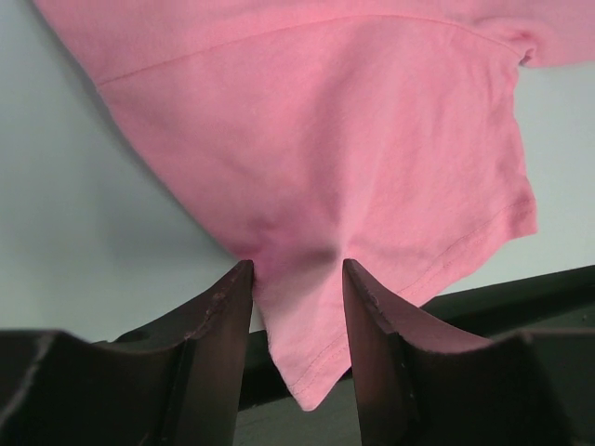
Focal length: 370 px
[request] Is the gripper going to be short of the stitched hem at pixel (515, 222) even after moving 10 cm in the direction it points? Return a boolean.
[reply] False
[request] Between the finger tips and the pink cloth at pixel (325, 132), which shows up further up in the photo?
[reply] The pink cloth at pixel (325, 132)
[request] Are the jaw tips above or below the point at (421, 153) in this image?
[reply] Below
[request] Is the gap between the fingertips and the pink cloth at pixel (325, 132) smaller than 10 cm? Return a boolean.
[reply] True
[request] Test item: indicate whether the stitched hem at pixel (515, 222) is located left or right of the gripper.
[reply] Right
